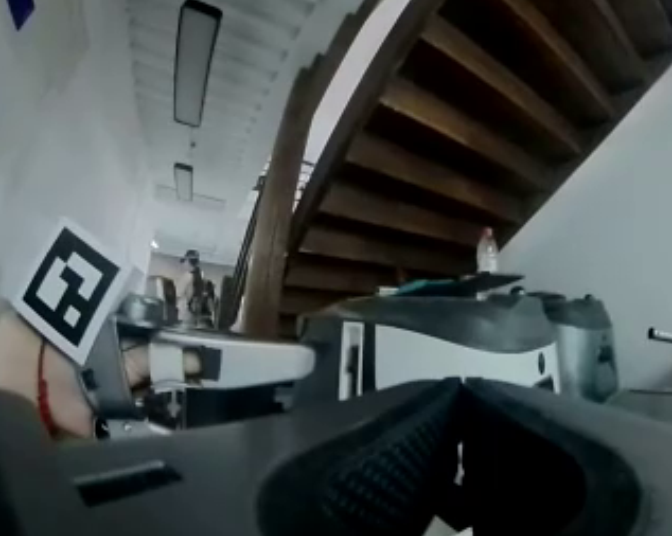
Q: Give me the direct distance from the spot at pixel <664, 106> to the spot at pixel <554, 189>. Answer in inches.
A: It's about 31.5 inches.
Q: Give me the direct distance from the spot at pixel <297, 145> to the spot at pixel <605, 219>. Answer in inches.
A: It's about 67.4 inches.
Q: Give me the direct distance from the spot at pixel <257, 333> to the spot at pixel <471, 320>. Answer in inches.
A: It's about 46.4 inches.
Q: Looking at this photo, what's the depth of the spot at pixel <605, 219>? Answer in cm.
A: That's 124.5 centimeters.
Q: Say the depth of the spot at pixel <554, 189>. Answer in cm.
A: Its depth is about 149.5 centimeters.
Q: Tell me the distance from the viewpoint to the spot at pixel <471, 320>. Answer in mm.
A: 598 millimeters from the camera.
